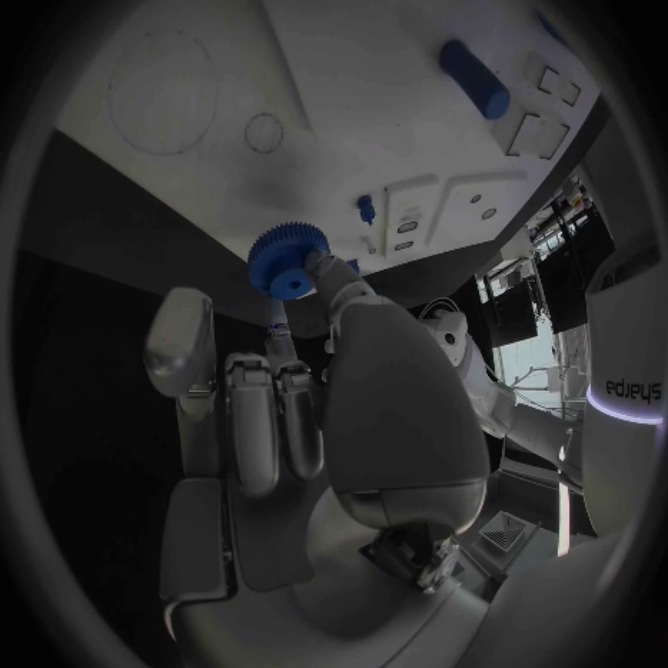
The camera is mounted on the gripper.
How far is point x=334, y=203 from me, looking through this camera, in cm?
Around 16 centimeters.

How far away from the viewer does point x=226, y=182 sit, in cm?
Around 11 centimeters.

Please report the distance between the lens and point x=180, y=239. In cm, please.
Around 14 centimeters.

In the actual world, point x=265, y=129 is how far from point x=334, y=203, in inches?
Around 3 inches.

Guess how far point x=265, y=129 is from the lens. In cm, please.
Around 8 centimeters.

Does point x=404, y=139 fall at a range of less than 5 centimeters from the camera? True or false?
False.

